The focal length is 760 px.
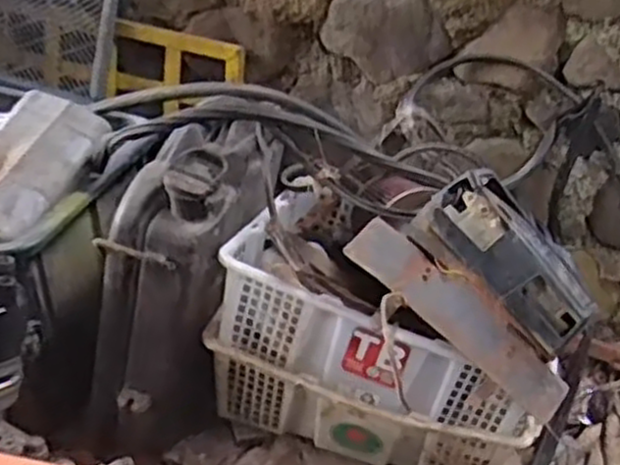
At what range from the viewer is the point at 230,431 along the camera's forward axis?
1233 millimetres

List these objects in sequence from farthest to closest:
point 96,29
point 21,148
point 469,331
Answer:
point 96,29 → point 21,148 → point 469,331

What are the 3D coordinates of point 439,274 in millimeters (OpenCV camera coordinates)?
(169, 54, 975)

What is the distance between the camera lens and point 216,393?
1136 millimetres

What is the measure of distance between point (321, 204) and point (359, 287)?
207 millimetres

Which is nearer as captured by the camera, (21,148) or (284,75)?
(21,148)

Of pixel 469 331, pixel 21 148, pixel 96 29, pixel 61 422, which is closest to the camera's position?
pixel 469 331

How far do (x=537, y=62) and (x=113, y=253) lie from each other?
0.70 m

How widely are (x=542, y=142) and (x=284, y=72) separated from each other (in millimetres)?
458

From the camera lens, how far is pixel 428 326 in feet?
3.11

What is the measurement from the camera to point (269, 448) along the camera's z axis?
1.18 m

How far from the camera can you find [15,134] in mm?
1124

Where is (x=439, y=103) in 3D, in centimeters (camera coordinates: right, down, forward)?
(22.2, -21.5, 128.9)

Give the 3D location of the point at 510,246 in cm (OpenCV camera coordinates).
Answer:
(25.9, 1.7, 95.4)

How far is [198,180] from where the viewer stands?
38.66 inches

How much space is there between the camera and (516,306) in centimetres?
97.0

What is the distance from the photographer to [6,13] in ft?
4.66

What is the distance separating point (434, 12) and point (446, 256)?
451 mm

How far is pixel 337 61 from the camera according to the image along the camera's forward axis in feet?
4.34

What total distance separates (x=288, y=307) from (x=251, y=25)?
1.769 feet

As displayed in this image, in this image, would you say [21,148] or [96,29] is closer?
[21,148]

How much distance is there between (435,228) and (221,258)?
27.7 cm
